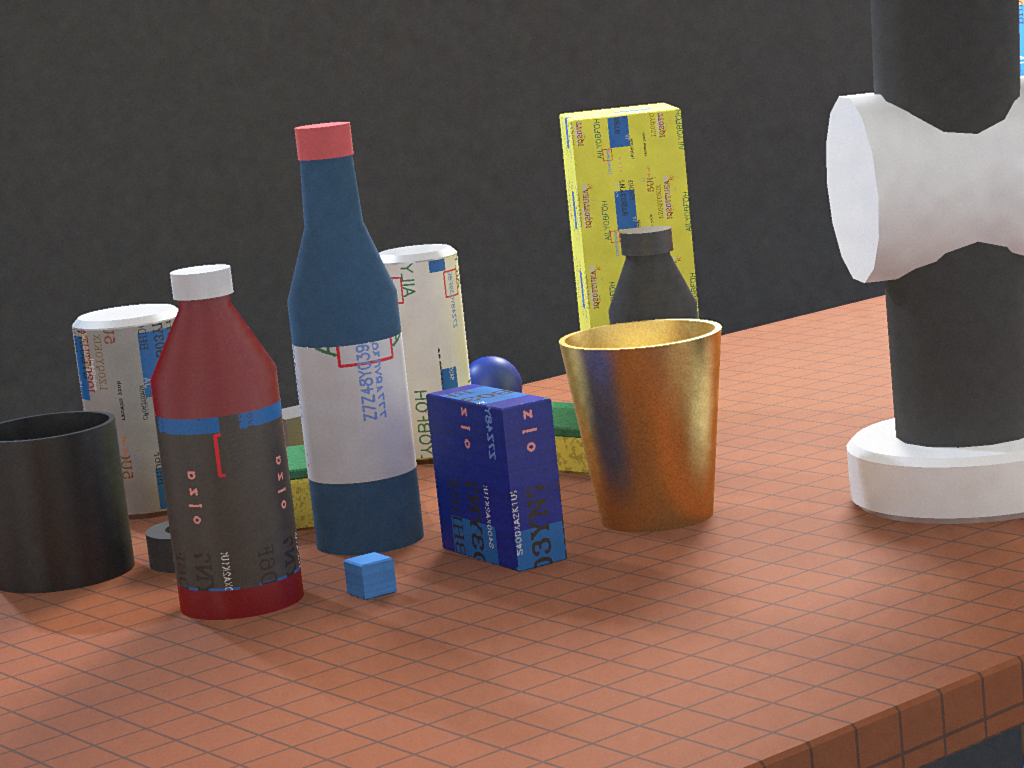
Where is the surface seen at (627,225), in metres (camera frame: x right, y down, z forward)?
(0.073, -0.100, 1.470)

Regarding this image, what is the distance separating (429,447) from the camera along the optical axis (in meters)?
1.474

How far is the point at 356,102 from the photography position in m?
1.995

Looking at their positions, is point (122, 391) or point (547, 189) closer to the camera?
point (122, 391)

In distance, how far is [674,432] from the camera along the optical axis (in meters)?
1.238

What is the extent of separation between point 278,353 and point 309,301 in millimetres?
722

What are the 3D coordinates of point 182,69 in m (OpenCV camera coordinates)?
(-0.266, -0.254, 1.887)

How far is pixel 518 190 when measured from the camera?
6.932 ft

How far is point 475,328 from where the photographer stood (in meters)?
2.095

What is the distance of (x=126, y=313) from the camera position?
1.411 metres

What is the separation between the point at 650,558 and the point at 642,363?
10.3 cm

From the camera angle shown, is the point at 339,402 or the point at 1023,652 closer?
the point at 1023,652

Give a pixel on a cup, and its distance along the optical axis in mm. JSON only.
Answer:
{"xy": [648, 419], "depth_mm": 1234}

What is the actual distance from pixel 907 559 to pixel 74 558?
1.453 ft

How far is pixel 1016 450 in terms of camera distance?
120.1 centimetres

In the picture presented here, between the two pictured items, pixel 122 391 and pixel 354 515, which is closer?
pixel 354 515

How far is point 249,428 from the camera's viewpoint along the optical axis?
1155 mm

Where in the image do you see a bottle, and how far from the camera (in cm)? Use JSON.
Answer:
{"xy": [223, 457], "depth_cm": 115.2}

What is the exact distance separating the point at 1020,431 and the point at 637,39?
1.034 metres
